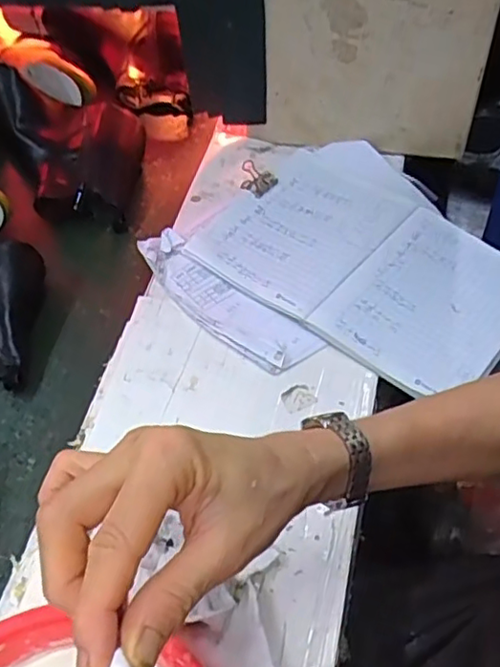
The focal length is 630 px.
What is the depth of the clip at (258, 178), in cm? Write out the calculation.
Endpoints: (242, 164), (276, 184)
True size ~ 4.3 cm
Size in pixels = sqrt((276 - 242)**2 + (184 - 164)**2) = 39 px
Depth = focal length * true size / size in pixels = 630 * 4.3 / 39 = 69.5 cm
